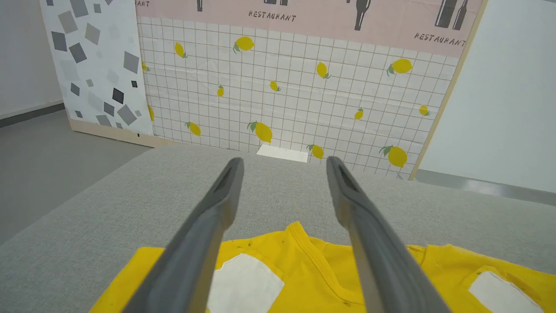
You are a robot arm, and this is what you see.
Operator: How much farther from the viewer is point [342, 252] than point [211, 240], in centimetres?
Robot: 16.0 centimetres.
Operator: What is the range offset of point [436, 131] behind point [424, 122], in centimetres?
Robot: 16.2 centimetres.
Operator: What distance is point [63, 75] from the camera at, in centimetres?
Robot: 100.3 centimetres.
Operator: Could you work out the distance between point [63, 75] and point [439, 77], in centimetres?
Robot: 166.4 centimetres.
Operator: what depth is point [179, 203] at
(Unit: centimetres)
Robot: 29.2 centimetres.
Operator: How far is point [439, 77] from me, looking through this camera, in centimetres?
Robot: 73.1 centimetres.
